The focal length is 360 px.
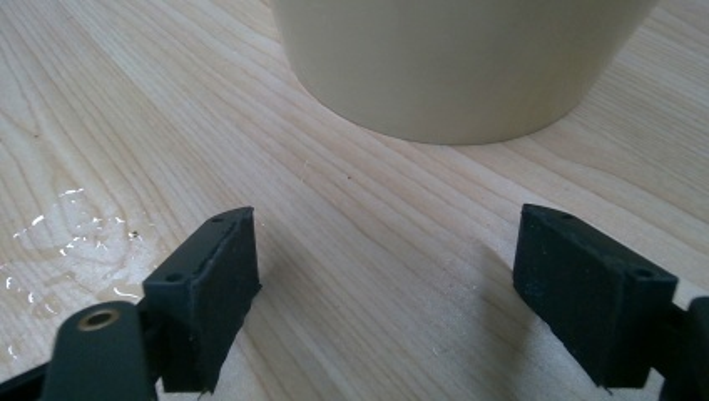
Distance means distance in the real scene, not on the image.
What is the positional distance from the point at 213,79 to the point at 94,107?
0.045 meters

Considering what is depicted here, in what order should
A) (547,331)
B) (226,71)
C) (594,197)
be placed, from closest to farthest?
(547,331)
(594,197)
(226,71)

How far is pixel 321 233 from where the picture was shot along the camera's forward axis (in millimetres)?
112

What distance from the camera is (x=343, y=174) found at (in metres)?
0.123

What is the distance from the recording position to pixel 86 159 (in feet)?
0.414

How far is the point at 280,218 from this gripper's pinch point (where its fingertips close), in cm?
3.2

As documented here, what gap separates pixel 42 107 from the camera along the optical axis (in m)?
0.138

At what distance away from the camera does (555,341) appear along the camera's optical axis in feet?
0.315

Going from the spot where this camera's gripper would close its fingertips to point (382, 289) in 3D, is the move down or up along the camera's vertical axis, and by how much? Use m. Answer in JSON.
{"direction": "down", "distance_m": 0.019}

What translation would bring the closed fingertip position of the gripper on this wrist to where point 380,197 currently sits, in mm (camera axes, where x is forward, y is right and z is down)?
(6, 0, -7)

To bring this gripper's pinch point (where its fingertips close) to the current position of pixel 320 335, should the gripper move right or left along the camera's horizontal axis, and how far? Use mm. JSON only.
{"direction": "left", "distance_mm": 18}

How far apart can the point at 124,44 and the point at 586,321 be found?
0.192 meters

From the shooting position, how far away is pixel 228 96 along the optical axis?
0.141 m

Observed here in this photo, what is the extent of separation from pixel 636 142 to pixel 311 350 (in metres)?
0.131

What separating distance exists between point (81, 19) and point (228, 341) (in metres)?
0.177

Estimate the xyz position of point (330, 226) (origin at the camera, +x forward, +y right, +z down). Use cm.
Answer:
(11.3, -0.7, 0.8)

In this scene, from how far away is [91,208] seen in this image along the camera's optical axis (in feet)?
0.383

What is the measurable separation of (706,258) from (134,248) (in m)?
0.171

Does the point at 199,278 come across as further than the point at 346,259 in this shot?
No

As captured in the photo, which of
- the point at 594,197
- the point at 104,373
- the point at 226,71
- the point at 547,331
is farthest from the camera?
the point at 226,71

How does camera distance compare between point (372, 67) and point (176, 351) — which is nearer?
point (176, 351)

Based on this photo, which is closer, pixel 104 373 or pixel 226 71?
pixel 104 373

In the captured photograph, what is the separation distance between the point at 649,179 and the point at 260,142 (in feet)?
0.439

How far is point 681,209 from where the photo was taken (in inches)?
4.54

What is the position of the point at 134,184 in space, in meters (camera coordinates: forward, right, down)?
(0.121, -0.073, -0.005)

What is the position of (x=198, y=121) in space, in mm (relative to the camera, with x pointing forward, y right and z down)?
(135, -58, -29)

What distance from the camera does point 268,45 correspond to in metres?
0.156
